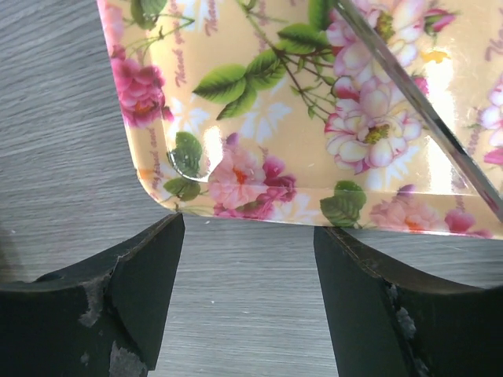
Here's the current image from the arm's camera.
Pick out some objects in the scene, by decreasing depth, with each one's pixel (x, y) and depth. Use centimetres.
1. floral tray: [275, 111]; 13.0 cm
2. metal rod: [447, 140]; 11.8 cm

